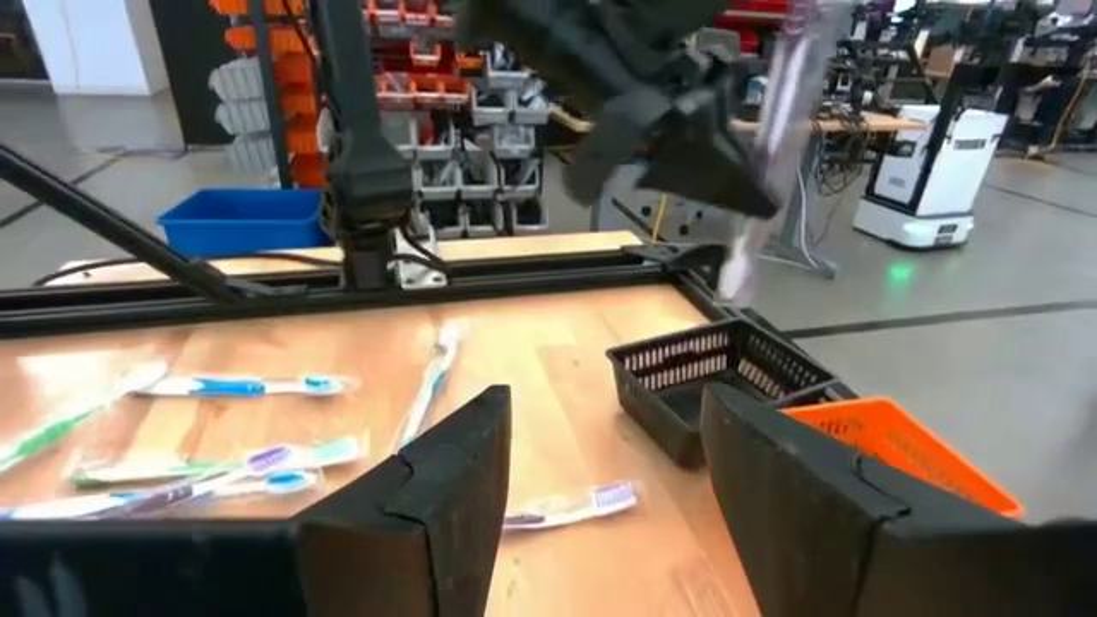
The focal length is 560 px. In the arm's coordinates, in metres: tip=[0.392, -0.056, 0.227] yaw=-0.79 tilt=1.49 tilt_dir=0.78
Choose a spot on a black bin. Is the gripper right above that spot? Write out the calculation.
Black bin: at (712, 371)
Spot straight below the gripper: below the picture
Gap right in the picture ≈ 0.143 m
Gap up in the picture ≈ 0.353 m
Picture right, in the arm's axes = (cos(yaw), sin(yaw)) = (cos(-0.79), sin(-0.79)) = (0.704, -0.710)
Picture up, in the arm's axes = (-sin(yaw), cos(yaw)) = (0.710, 0.704)
Move = gap right × picture right + gap up × picture up = 0.143 × (0.704, -0.710) + 0.353 × (0.710, 0.704) = (0.351, 0.147) m
Goal = tip + move = (0.392, -0.056) + (0.351, 0.147) = (0.743, 0.091) m
Distance to move = √(0.351² + 0.147²) = 0.381 m
Lined up (within 0.02 m)? 0.381 ≥ 0.02, so no
